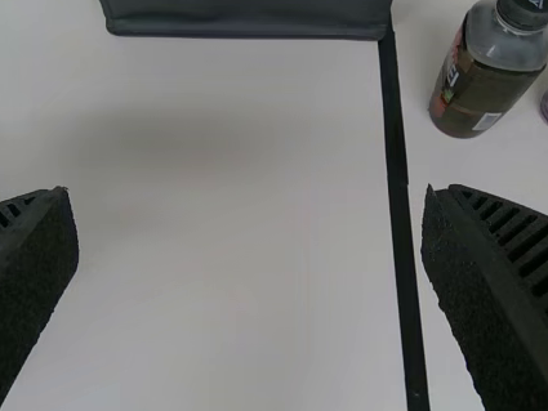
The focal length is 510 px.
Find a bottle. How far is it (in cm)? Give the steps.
Pixel: (498, 53)
Edges: (456, 38), (540, 74)
Span in pixels = √((540 - 456)² + (74 - 38)²) = 91 px
True span ≈ 7.0 cm
Depth = focal length × true span / span in pixels = 510 × 7.0 / 91 = 39.2 cm
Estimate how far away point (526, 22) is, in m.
0.359
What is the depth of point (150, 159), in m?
0.480
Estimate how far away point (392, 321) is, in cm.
42.1
